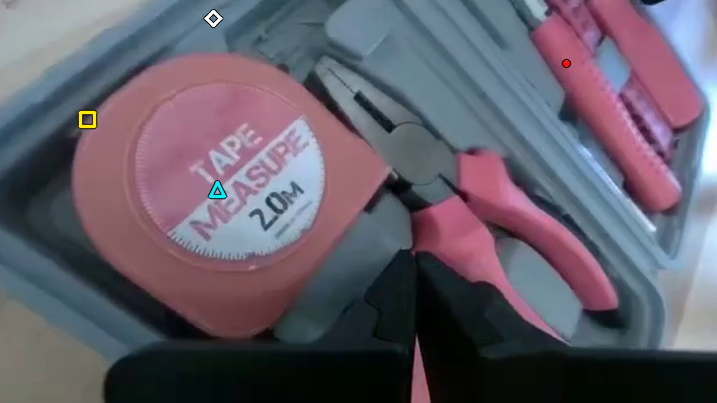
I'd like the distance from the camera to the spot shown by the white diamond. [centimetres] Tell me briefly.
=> 9.6cm, roughly.
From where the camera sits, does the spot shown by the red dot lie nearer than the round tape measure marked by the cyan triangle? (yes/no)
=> no
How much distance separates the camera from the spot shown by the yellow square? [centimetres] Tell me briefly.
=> It's roughly 8.2cm from the lens.
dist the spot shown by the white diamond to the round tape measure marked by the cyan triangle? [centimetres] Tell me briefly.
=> 4.6cm or so.
